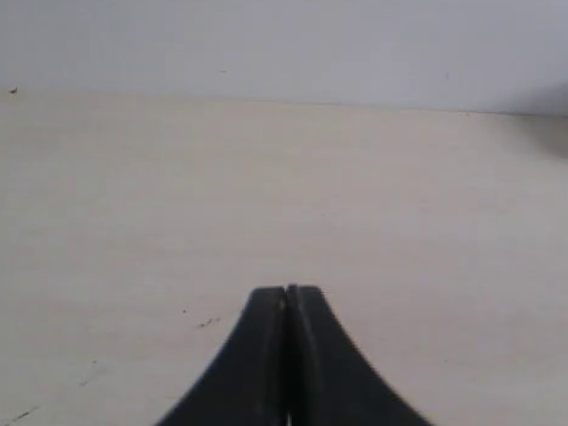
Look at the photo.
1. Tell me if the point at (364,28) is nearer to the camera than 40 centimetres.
no
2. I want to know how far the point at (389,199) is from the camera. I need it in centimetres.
Around 53.4 centimetres.
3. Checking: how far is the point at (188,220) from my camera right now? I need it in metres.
That's 0.490 metres.
